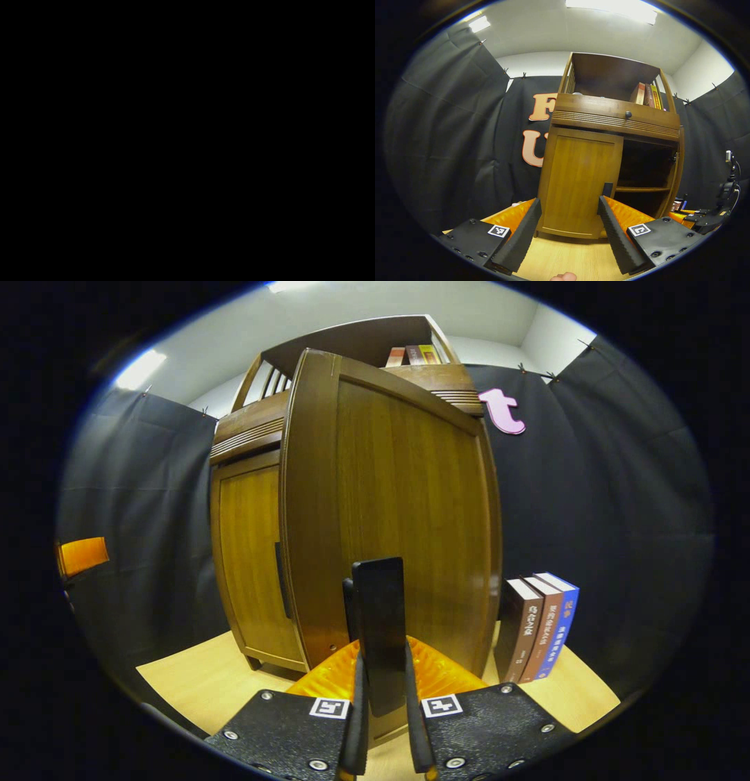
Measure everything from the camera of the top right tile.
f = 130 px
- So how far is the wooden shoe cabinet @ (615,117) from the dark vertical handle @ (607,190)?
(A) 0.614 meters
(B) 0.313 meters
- B
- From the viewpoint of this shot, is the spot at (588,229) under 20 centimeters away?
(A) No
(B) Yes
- A
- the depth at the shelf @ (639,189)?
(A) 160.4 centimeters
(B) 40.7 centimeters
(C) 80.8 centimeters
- B
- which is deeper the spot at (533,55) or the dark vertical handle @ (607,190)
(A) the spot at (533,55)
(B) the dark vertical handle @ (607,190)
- A
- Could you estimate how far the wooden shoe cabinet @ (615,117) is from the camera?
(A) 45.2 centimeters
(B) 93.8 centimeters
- A
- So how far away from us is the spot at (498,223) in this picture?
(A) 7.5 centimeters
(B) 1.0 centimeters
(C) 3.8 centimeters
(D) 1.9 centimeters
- A
